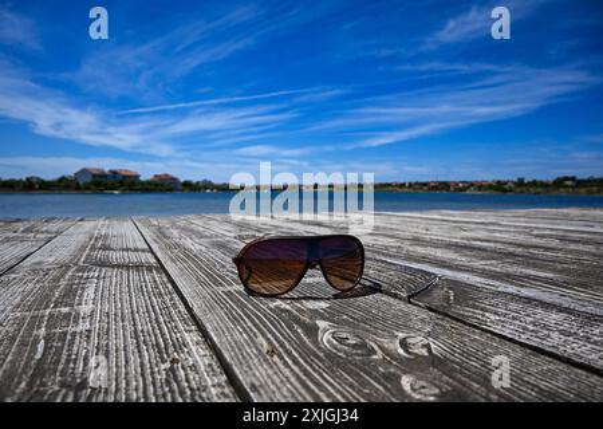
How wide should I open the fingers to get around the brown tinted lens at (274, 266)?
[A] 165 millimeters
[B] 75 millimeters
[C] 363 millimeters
B

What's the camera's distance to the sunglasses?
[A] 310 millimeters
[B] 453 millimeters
B

